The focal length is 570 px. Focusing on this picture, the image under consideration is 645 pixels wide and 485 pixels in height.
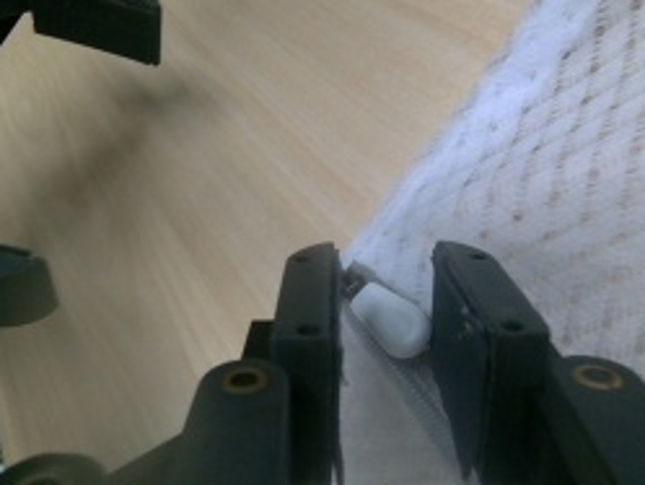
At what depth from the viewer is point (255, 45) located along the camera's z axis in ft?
0.61

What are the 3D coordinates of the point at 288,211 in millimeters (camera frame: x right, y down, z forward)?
(-9, -8, 155)

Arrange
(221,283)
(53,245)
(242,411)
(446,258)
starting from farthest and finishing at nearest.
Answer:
1. (53,245)
2. (221,283)
3. (446,258)
4. (242,411)

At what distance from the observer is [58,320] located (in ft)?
0.67

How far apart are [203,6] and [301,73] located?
0.07 m

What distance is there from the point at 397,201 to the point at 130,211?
0.11 metres

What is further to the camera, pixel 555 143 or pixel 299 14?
pixel 299 14

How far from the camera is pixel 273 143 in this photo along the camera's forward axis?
16.7 cm

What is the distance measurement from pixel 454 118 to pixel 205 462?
0.337ft

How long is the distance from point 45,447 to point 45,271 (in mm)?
92

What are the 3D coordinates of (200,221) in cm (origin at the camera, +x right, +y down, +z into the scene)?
(-3.8, -0.6, 17.5)

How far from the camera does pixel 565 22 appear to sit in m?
0.12

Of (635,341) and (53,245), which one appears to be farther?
(53,245)

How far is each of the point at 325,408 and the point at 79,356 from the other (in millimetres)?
146

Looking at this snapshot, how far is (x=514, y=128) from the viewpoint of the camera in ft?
0.40

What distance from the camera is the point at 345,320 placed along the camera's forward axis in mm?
119

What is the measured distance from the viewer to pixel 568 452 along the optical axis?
0.06 metres

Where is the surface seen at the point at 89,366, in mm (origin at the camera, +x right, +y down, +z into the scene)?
(-76, 41, 185)

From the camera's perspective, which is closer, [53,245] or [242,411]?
[242,411]

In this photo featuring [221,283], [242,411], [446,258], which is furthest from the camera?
[221,283]

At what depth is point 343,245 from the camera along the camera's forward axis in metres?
0.14

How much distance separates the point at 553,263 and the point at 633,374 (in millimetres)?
46

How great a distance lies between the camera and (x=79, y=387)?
185 millimetres
